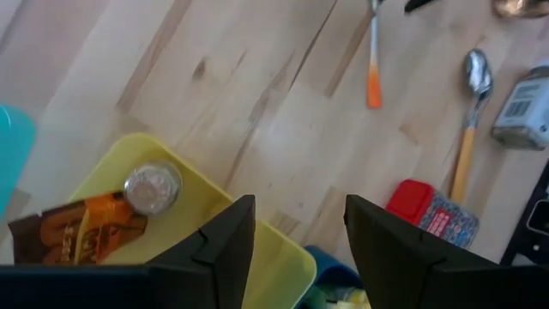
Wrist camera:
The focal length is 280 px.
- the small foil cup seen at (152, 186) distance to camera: 19.9 cm.
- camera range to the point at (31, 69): 22.7 cm.
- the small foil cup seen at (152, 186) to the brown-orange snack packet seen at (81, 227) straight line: 4.8 cm.
